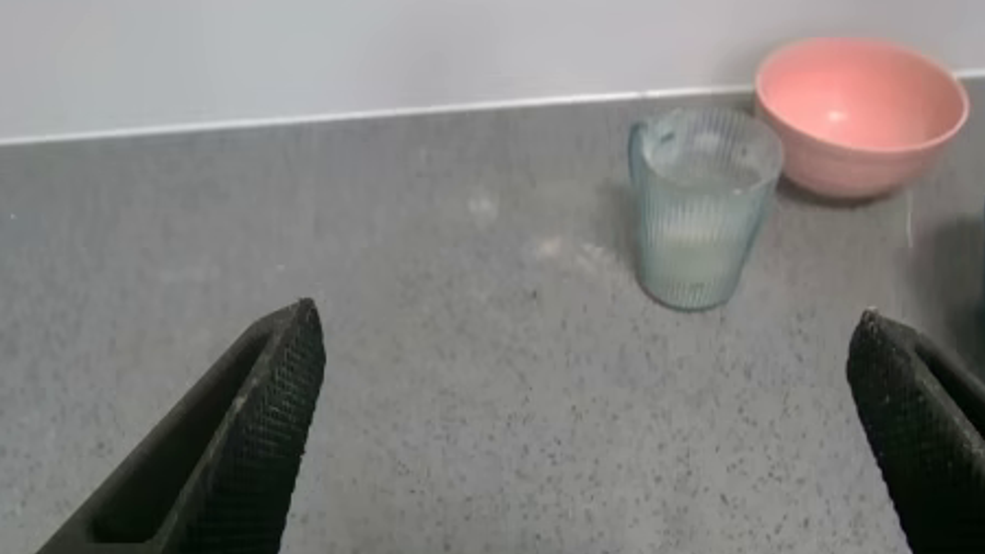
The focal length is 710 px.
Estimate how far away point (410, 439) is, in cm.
42.8
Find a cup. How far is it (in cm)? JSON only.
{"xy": [703, 152], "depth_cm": 46.0}
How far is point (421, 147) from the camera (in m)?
0.608
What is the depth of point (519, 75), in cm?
62.3
